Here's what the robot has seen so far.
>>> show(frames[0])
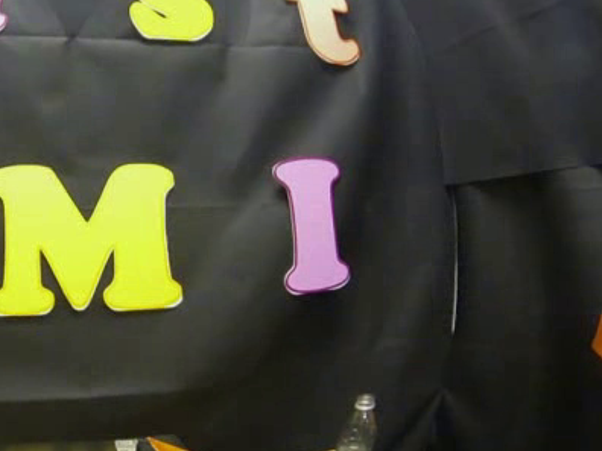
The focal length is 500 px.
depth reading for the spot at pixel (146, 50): 0.839 m
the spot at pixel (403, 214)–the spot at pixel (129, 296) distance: 0.615 m
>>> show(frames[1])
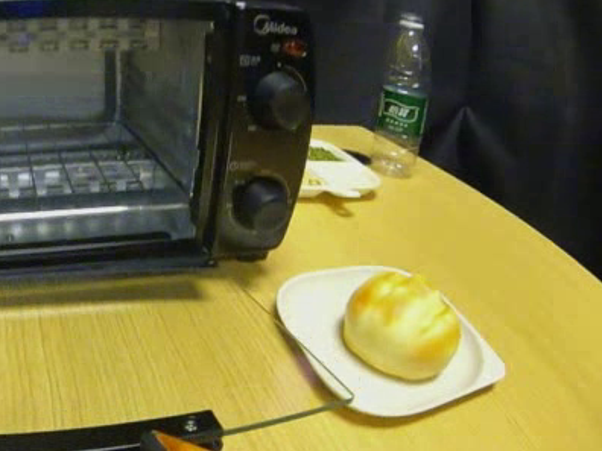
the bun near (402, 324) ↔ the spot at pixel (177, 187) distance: 0.161 m
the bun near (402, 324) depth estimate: 0.252 m
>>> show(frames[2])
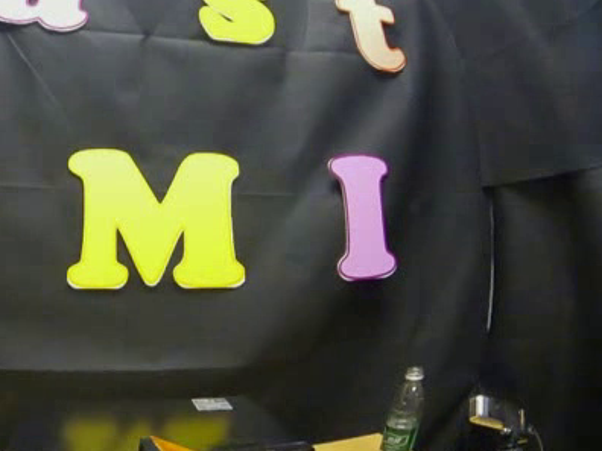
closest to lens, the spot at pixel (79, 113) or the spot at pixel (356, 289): The spot at pixel (79, 113)
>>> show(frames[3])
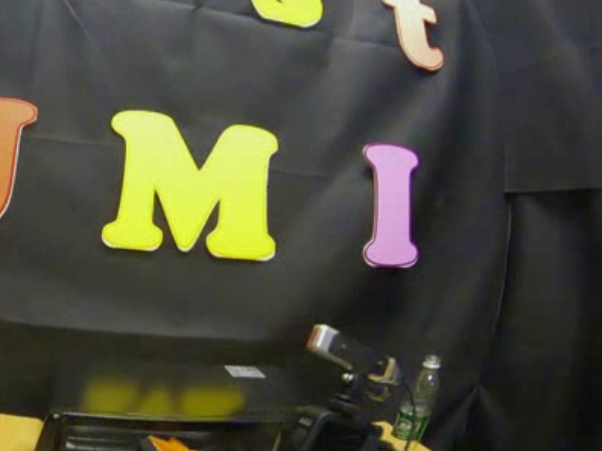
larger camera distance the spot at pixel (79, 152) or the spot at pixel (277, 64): The spot at pixel (277, 64)
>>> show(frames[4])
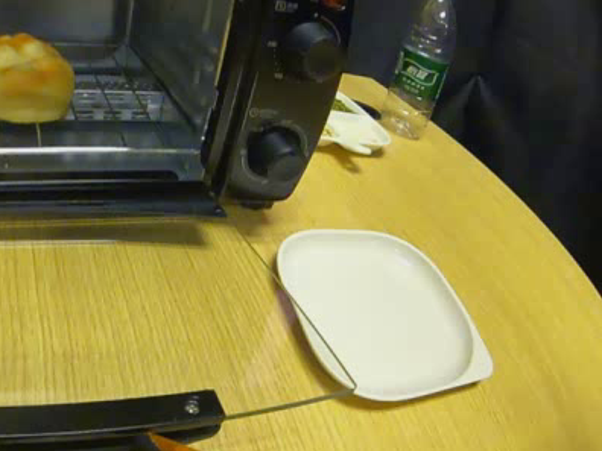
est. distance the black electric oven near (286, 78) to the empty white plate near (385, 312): 0.158 m
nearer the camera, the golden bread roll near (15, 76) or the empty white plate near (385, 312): The golden bread roll
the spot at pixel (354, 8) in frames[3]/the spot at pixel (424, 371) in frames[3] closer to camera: The spot at pixel (424, 371) in frames[3]
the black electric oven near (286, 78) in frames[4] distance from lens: 0.243 m
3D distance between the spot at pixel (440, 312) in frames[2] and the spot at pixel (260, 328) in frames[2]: 0.447 m
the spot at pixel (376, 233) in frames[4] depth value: 0.347 m
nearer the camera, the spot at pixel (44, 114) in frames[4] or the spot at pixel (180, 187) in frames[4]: The spot at pixel (44, 114) in frames[4]
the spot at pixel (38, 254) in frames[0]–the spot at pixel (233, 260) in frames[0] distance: 0.334 m
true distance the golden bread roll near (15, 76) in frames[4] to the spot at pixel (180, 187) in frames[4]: 0.114 m
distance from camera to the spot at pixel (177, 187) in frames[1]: 0.290 m
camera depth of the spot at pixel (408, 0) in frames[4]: 0.755 m
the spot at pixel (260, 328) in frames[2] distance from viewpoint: 0.879 m
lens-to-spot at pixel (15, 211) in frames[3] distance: 0.693 m
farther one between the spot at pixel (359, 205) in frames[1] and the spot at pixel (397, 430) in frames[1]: The spot at pixel (359, 205) in frames[1]
